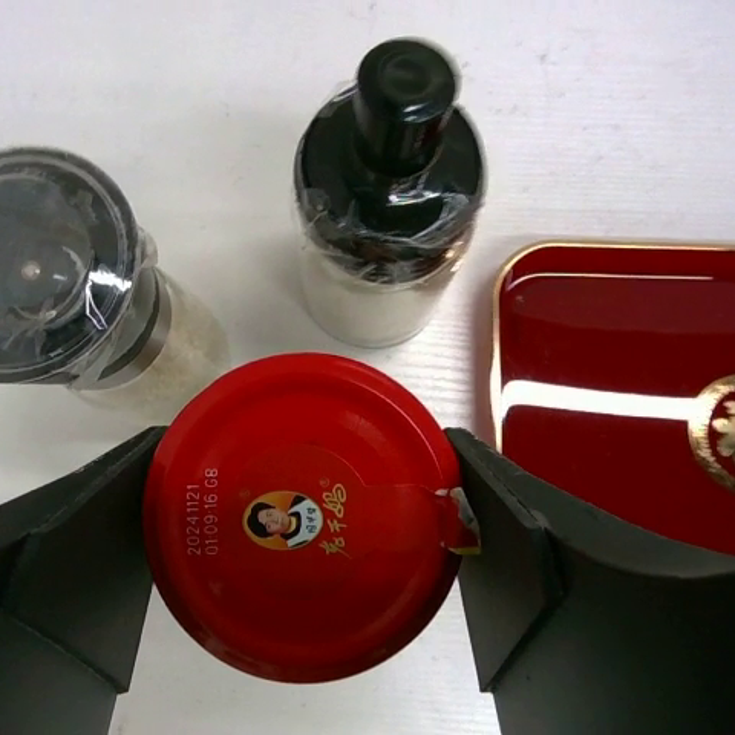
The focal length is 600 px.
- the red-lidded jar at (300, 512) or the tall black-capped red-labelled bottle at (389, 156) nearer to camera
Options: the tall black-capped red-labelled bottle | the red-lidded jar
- the red-lidded jar
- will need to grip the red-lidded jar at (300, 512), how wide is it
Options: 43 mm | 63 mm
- 63 mm
